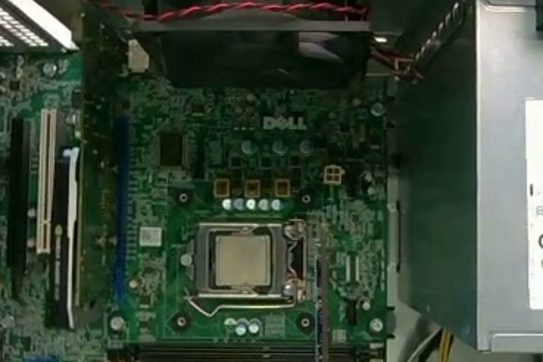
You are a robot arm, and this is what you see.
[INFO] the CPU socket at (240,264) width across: 5.5 cm
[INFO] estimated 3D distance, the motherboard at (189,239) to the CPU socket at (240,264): 3.5 cm
